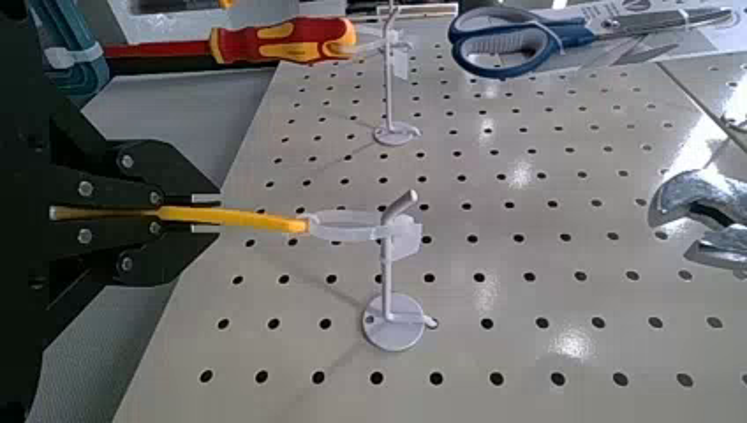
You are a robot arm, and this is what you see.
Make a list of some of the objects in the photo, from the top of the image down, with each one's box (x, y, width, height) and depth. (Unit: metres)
- white metal hook: [374, 0, 47, 146]; 0.322 m
- blue handled scissors: [447, 5, 286, 74]; 0.247 m
- red yellow screwdriver: [106, 18, 252, 45]; 0.254 m
- white metal hook: [363, 190, 76, 161]; 0.202 m

